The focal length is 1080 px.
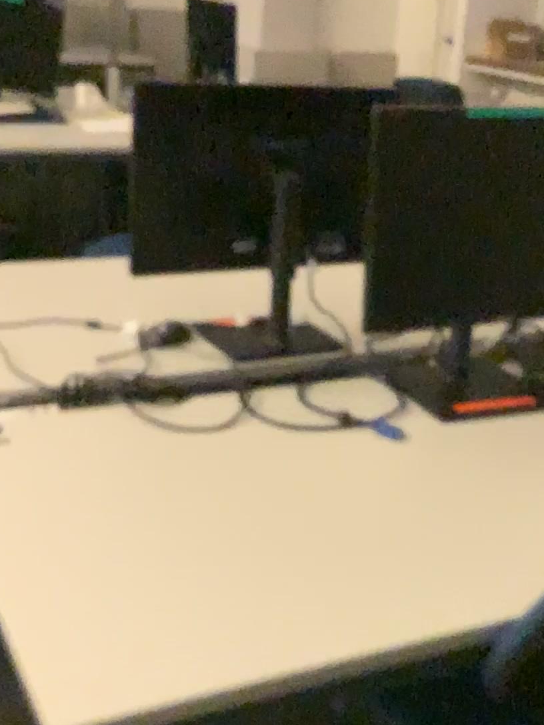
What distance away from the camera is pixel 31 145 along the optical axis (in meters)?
4.37

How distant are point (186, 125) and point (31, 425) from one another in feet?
2.11

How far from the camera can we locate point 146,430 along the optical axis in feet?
5.83

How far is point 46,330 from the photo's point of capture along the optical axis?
220cm

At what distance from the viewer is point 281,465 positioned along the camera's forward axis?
167cm

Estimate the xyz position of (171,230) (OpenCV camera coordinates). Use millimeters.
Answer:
(-189, -248, 2091)

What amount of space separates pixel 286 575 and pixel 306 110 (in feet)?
3.52

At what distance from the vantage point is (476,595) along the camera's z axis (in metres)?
1.33

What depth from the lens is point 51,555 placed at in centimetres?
138

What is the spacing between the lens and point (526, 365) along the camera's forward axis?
211 centimetres

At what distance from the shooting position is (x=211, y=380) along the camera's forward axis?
2.00 metres

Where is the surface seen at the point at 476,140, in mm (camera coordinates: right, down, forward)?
(336, -364, 1801)

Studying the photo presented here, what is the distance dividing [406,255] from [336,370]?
343 millimetres

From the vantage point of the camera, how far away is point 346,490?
5.25 feet

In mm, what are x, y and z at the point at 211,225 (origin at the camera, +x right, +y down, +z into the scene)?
(-114, -258, 2087)
